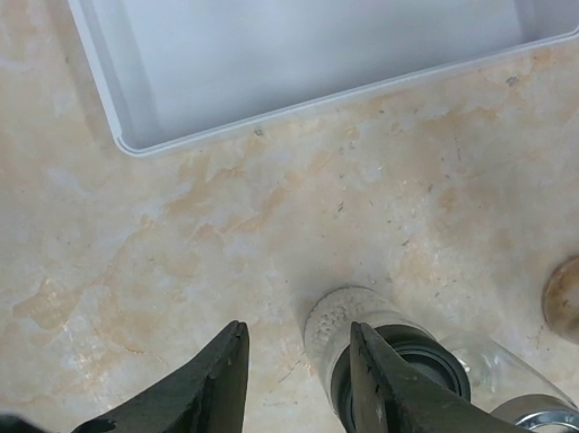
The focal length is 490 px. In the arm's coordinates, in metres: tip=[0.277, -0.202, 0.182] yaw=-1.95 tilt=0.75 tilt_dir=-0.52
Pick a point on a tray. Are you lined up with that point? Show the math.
Tray: pixel (208, 67)
Spot straight below the gripper: (263, 268)
Error right in the image ~ -0.032 m
Error up in the image ~ 0.121 m
Image right, in the arm's axes = (cos(yaw), sin(yaw)) = (cos(-1.95), sin(-1.95)) = (-0.370, -0.929)
Image up, in the arm's axes = (-sin(yaw), cos(yaw)) = (0.929, -0.370)
Move = error right * image right + error up * image up = -0.032 * (-0.370, -0.929) + 0.121 * (0.929, -0.370) = (0.124, -0.015) m
New position = tip + move = (0.277, -0.202) + (0.124, -0.015) = (0.401, -0.217) m
Distance to move = sqrt(0.124**2 + (-0.015)**2) = 0.125 m
Lined up (within 0.02 m)? 0.125 >= 0.02, so no
